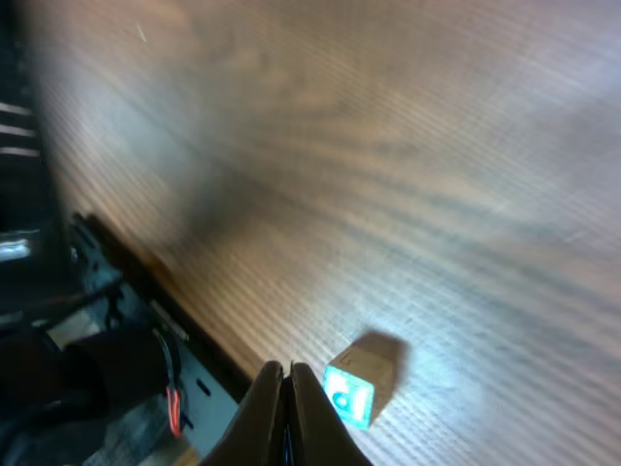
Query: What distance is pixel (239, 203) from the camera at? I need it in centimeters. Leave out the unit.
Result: 29.5
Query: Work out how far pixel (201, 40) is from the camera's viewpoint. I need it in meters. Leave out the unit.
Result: 0.292
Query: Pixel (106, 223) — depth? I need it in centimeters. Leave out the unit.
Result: 38.7
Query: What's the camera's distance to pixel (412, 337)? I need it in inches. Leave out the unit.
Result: 9.5
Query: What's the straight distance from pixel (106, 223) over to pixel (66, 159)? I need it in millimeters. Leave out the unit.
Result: 88
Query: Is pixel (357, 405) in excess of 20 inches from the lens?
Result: Nope.
